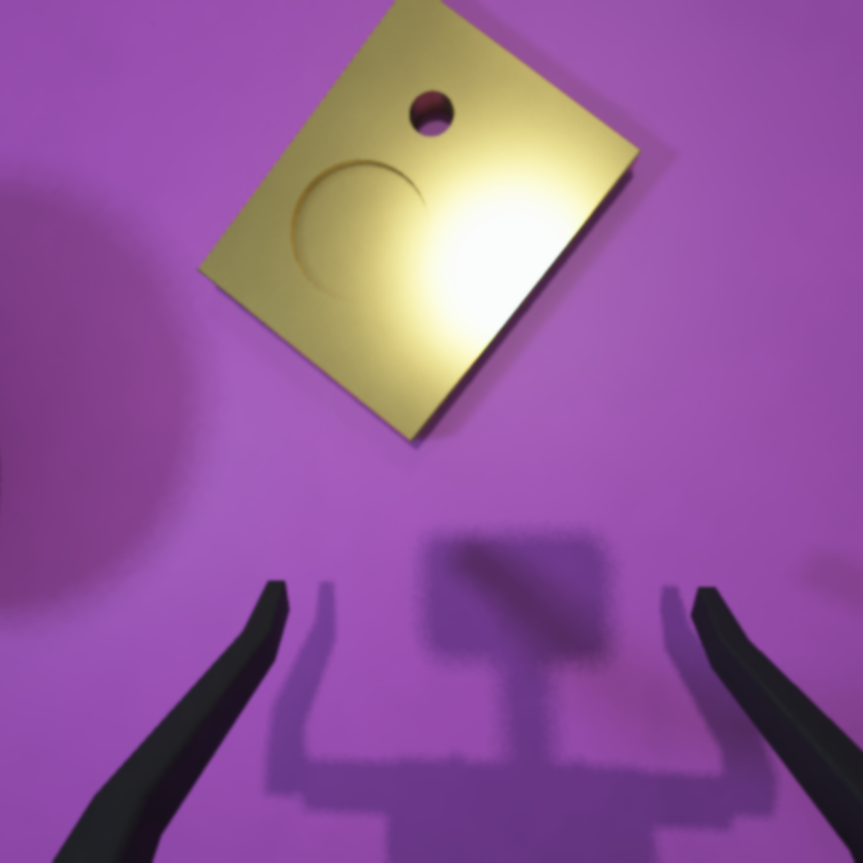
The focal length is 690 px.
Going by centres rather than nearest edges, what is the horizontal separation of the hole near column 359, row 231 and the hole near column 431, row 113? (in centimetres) 4 centimetres
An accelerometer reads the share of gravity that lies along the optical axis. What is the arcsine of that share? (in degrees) 83°
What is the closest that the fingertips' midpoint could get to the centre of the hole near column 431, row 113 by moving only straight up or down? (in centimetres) 13 centimetres
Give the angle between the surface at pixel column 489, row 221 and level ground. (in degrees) 0°
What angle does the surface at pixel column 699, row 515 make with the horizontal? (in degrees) 0°
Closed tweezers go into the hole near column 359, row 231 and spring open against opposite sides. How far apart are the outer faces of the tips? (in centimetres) 4 centimetres
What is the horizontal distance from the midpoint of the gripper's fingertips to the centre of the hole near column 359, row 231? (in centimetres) 10 centimetres
